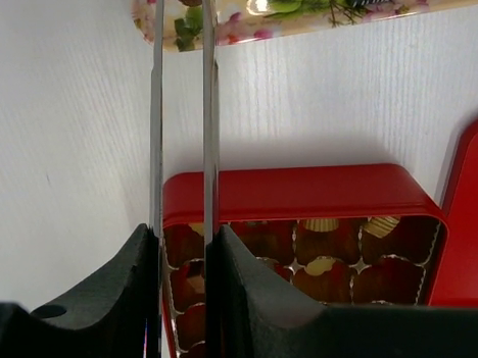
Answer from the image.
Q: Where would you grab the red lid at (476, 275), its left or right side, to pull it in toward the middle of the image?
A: Left.
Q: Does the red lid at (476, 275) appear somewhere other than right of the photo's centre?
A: No.
